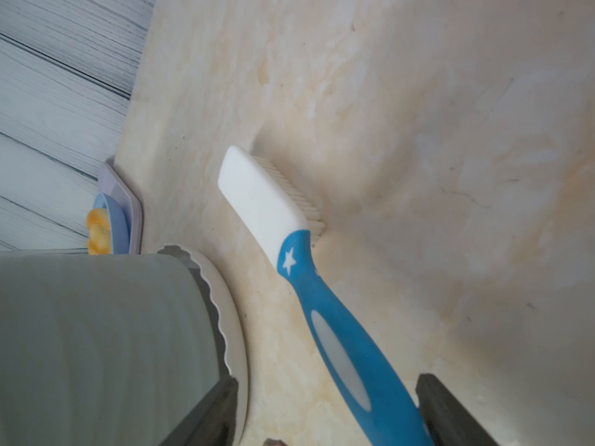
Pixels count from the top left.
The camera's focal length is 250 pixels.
The distance between the camera and the scrub brush comes out to 132 mm.
Compared with the fingertips, the scrub brush sits off to the side by 25 mm to the left.
In the camera picture, the vertical way to aim at the scrub brush is up.
